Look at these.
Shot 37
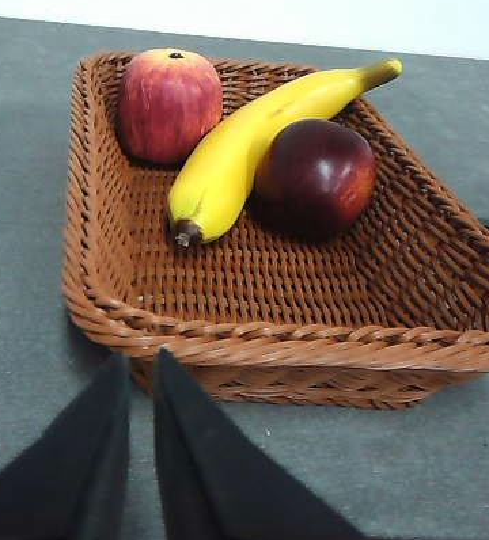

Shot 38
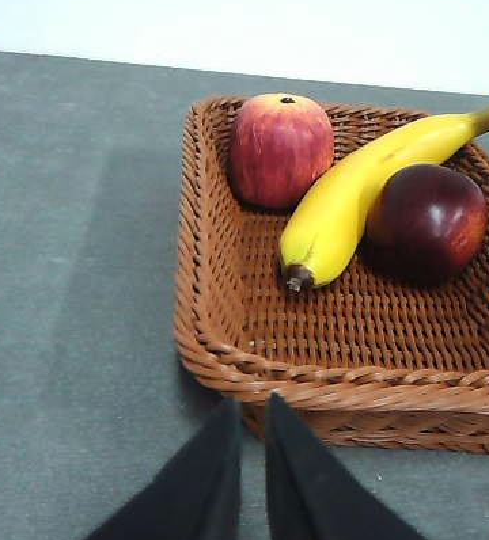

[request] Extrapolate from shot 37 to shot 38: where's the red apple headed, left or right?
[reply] right
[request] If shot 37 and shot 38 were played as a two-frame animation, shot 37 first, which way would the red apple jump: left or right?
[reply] right
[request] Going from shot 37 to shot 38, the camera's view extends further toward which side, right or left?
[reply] left
